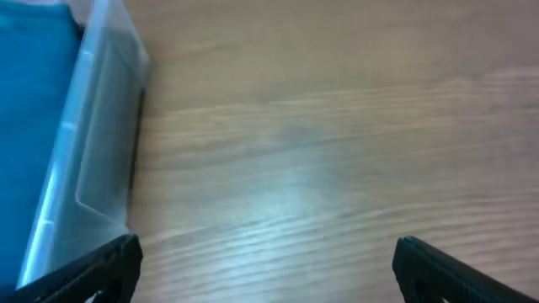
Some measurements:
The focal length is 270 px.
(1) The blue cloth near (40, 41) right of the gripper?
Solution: No.
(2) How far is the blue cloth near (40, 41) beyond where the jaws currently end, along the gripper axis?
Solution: Approximately 24.5 centimeters.
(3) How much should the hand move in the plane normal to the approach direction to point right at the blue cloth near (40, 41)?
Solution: Left 25.0 centimeters, up 5.7 centimeters.
